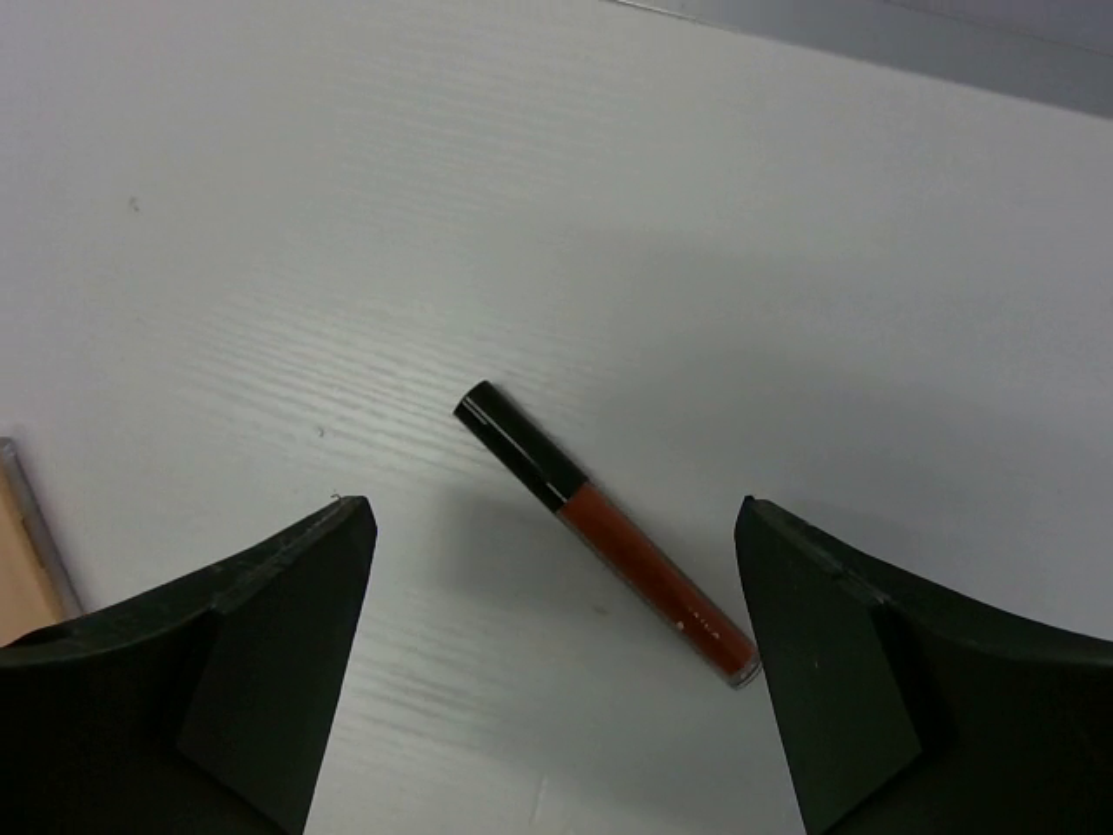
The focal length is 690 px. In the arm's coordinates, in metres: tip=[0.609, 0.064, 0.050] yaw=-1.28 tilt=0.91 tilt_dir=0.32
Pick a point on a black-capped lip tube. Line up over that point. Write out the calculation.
Black-capped lip tube: at (609, 541)
Spot straight below the gripper: (558, 500)
Gap right in the picture: about 0.014 m
Gap up in the picture: about -0.010 m
Picture right, in the arm's axes = (cos(yaw), sin(yaw)) = (cos(-1.28), sin(-1.28)) = (0.287, -0.958)
Picture up, in the arm's axes = (-sin(yaw), cos(yaw)) = (0.958, 0.287)
Move = gap right * picture right + gap up * picture up = 0.014 * (0.287, -0.958) + (-0.010) * (0.958, 0.287) = (-0.006, -0.016) m
Target = tip + move = (0.609, 0.064) + (-0.006, -0.016) = (0.603, 0.048) m
Distance to move = sqrt((-0.006)^2 + (-0.016)^2) = 0.017 m
Lined up before moving (within 0.02 m)? 0.017 < 0.02, so yes
